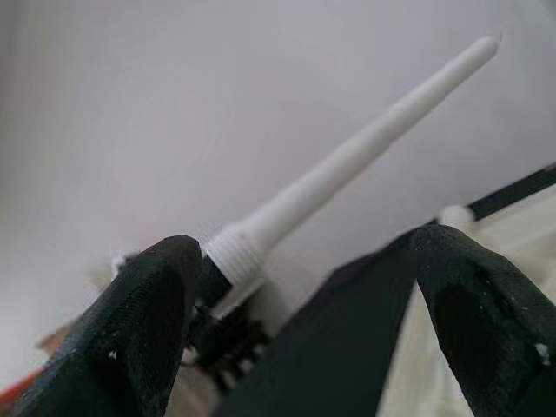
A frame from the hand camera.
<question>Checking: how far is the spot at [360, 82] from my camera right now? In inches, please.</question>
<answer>32.0</answer>
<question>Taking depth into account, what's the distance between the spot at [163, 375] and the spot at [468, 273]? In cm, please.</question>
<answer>6.7</answer>
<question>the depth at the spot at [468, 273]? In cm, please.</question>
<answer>7.3</answer>
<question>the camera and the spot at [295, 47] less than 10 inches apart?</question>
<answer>Nope.</answer>
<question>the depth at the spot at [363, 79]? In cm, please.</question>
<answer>81.1</answer>
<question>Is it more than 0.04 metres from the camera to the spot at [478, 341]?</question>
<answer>Yep.</answer>
